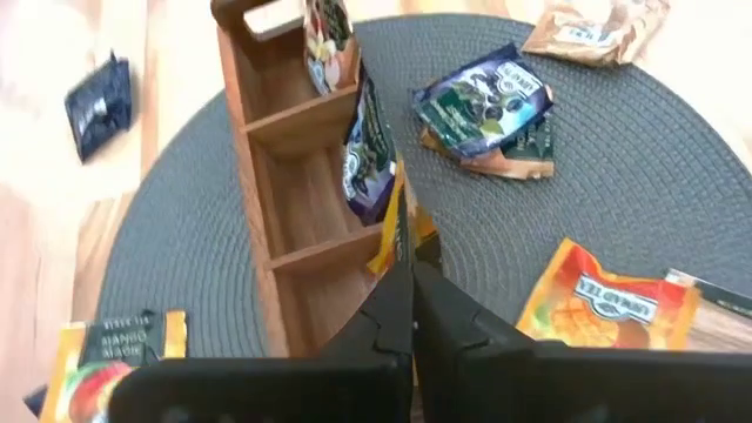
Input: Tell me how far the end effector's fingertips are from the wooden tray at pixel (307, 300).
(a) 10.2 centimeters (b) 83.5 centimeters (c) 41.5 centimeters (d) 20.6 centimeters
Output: (a)
